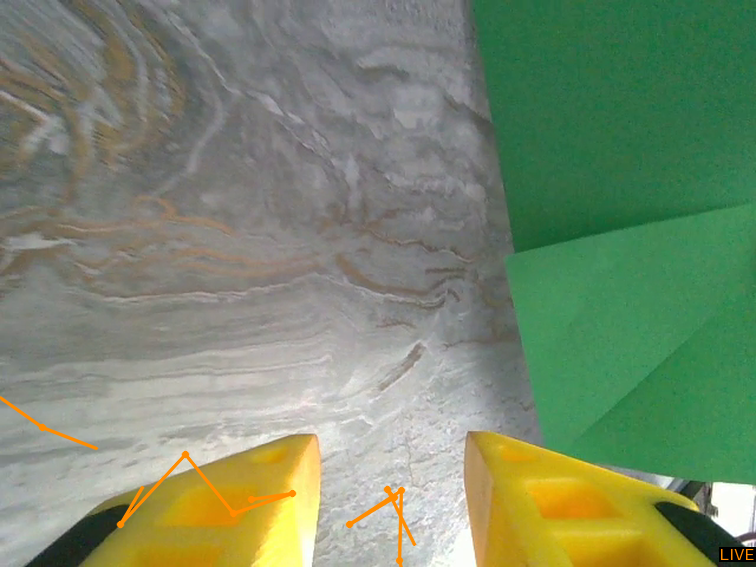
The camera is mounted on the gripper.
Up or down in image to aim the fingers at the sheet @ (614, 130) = up
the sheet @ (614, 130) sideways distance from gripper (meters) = right 0.076
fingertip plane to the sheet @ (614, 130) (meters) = 0.095
